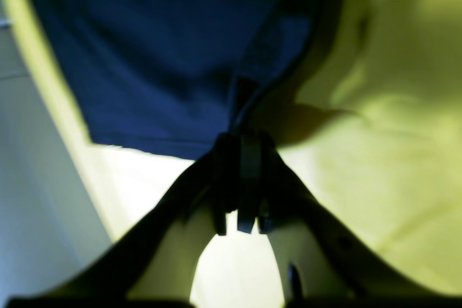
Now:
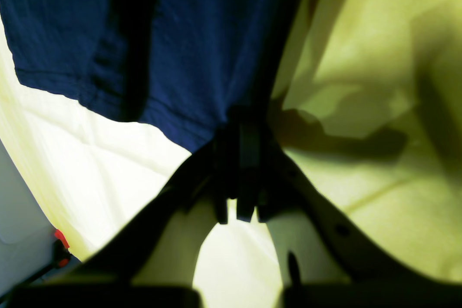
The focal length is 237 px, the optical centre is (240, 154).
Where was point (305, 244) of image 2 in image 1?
on the gripper
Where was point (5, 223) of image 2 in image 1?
[89, 255]
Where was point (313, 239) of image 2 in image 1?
on the gripper
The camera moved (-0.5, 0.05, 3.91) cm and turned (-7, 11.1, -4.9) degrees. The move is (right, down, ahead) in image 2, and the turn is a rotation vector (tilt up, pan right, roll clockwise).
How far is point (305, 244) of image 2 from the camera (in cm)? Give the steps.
Same point in image 1: it moves with the camera, so can't triangulate
Depth by eye: about 7.0 cm
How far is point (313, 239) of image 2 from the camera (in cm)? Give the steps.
Same point in image 1: it moves with the camera, so can't triangulate
Depth by eye: about 6.4 cm
